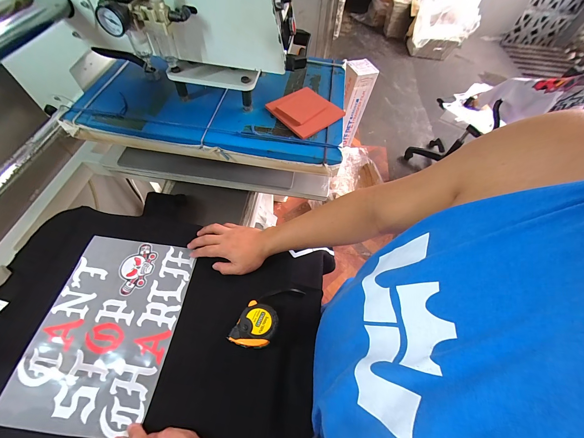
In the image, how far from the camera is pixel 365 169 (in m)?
1.79

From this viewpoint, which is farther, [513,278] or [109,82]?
[109,82]

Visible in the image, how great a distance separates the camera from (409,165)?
1.98m

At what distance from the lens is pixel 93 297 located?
0.46 m

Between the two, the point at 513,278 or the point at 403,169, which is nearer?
the point at 513,278

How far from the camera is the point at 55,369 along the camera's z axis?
1.304 ft

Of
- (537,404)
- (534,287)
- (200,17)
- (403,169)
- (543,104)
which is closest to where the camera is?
(537,404)

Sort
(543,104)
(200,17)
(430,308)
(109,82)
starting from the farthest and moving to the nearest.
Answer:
(543,104), (109,82), (200,17), (430,308)

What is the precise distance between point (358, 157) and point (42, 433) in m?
1.78

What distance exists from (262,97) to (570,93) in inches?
57.57

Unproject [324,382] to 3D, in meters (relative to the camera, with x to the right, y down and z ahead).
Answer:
(0.048, 0.242, 0.370)

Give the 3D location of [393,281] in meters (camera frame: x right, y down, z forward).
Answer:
(0.106, 0.065, 0.259)

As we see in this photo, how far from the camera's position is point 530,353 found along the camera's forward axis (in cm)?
14.4

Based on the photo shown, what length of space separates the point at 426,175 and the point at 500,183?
0.367 feet

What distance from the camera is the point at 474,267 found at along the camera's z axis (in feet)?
0.62

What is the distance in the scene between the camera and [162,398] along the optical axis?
0.39 m

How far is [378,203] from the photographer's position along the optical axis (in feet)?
1.22

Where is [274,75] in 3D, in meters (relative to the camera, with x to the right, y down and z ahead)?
(-0.036, -0.293, 0.511)

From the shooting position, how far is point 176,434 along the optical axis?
1.146ft

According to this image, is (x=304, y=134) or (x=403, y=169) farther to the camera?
(x=403, y=169)

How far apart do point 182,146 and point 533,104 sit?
5.223 ft

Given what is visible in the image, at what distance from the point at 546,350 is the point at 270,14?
1.763 feet

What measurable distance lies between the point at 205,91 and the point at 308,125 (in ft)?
0.83
